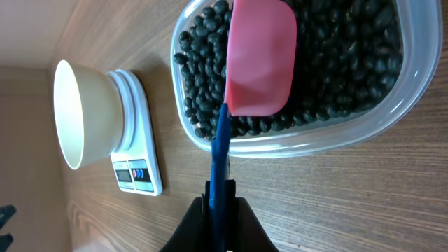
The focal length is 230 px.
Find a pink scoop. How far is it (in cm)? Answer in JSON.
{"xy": [263, 24], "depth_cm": 12.3}
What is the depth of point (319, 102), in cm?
14.8
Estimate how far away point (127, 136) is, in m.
0.355
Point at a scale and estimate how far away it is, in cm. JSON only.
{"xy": [134, 159], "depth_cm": 37.9}
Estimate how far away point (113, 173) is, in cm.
52.0
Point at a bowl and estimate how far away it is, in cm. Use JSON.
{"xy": [311, 138], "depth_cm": 12.0}
